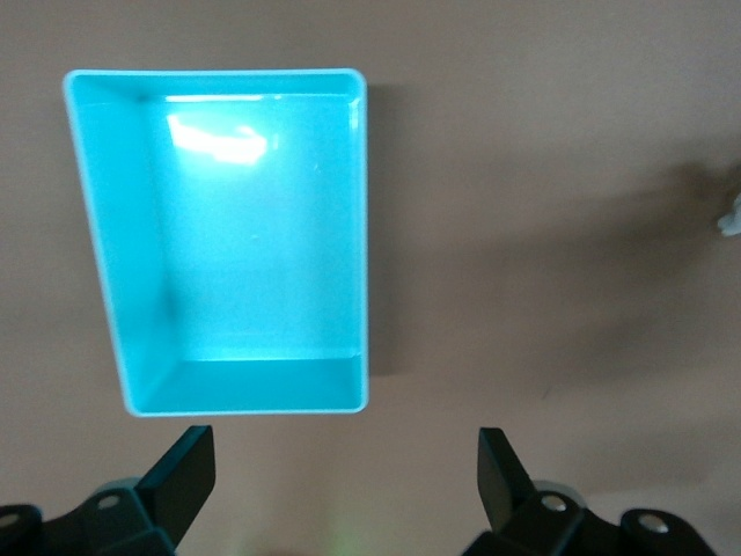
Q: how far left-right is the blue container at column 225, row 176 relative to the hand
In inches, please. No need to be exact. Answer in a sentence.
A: The arm's lateral step to align the jaws with the blue container at column 225, row 176 is 6 in left.
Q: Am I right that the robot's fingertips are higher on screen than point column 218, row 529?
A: Yes.
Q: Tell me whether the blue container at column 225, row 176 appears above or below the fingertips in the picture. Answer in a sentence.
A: In the picture, the blue container at column 225, row 176 is above the fingertips.
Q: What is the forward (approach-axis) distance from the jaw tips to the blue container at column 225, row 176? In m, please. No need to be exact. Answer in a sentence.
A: Along where the gripper points, the separation between its tips and the blue container at column 225, row 176 is 0.33 m.
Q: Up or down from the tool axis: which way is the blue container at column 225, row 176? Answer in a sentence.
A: To aim directly at the blue container at column 225, row 176, the end effector must shift, in its own frame, up.
